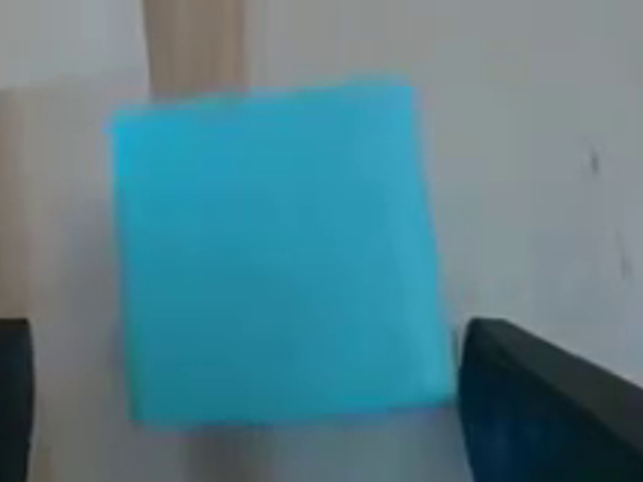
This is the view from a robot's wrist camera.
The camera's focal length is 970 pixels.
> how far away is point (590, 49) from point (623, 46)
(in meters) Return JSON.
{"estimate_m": 0.004}
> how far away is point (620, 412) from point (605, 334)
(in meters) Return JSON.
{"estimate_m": 0.031}
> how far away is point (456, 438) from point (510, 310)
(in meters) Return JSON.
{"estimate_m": 0.016}
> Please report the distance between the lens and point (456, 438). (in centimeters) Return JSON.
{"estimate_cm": 11.5}
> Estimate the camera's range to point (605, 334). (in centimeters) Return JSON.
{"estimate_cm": 11.7}
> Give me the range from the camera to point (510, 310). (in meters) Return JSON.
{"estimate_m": 0.117}
